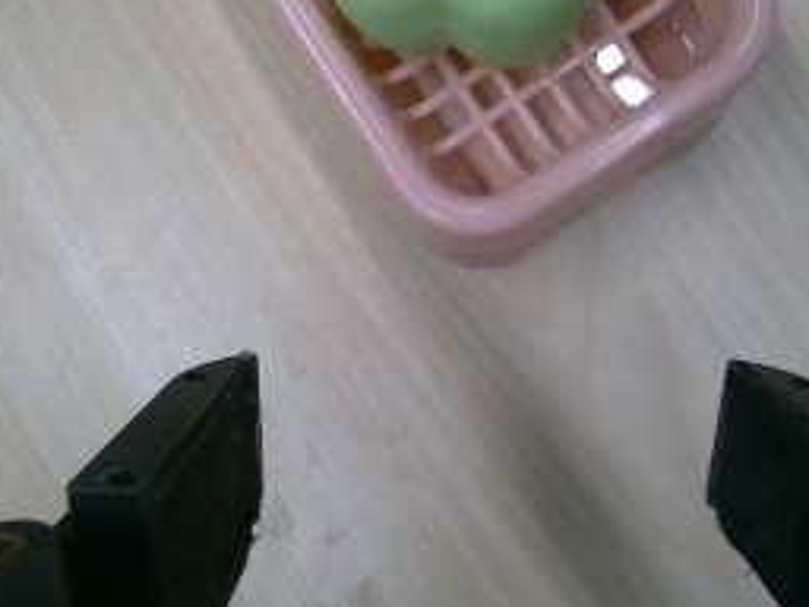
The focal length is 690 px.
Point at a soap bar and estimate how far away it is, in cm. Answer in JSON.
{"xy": [500, 14], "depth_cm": 12.2}
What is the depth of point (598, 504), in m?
0.165
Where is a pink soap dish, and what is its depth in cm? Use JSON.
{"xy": [507, 147], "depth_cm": 15.2}
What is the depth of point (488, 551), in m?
0.167
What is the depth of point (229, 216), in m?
0.176
